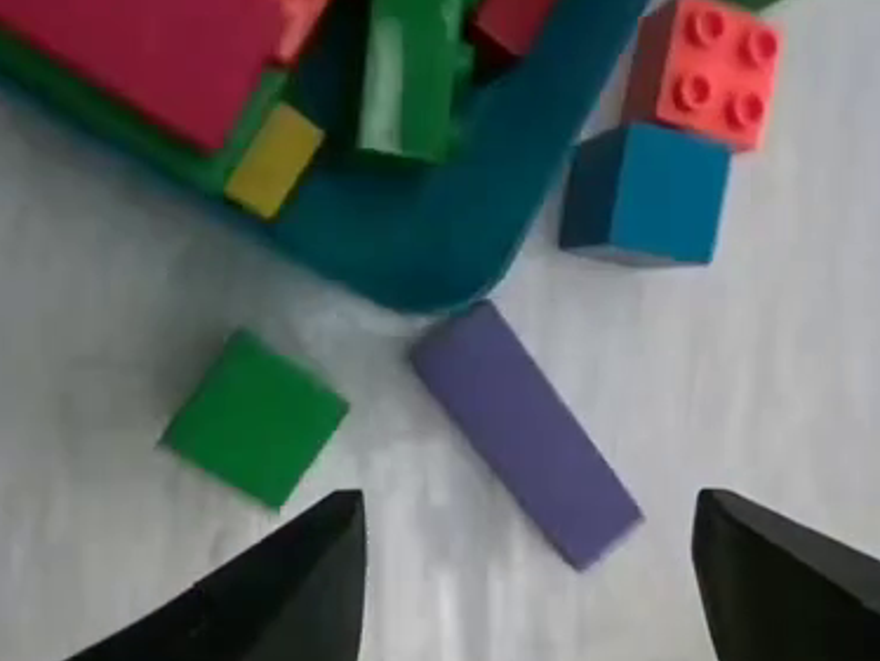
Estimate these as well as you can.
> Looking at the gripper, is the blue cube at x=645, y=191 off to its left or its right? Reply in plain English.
To grasp the blue cube at x=645, y=191, the jaws have to slide right.
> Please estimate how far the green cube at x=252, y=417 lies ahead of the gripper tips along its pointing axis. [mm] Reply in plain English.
The gripper's remaining advance to be level with the green cube at x=252, y=417 is 62 millimetres.
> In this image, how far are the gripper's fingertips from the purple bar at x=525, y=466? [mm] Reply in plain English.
The purple bar at x=525, y=466 lies roughly 101 millimetres from the fingertips.
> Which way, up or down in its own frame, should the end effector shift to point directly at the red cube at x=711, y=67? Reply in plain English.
For pointing at the red cube at x=711, y=67, the required vertical shift in the end effector's frame is up.
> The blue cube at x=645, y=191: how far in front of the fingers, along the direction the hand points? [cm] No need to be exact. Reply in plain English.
Along where the gripper points, the separation between its tips and the blue cube at x=645, y=191 is 10 centimetres.
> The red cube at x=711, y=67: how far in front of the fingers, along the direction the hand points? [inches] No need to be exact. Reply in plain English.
Projected onto the approach axis, the distance from the fingertips to the red cube at x=711, y=67 comes to 5 inches.
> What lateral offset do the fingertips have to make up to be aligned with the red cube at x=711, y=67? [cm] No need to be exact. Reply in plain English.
The sideways correction needed to align the end effector with the red cube at x=711, y=67 is 6 centimetres to the right.
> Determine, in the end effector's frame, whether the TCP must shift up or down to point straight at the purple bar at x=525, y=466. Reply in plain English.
In the gripper frame, pointing straight at the purple bar at x=525, y=466 requires the gripper to move down.
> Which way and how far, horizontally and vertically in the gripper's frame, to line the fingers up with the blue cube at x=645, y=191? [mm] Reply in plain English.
The sideways and vertical offset from the gripper's axis to the blue cube at x=645, y=191 is 39 millimetres to the right and 38 millimetres up.
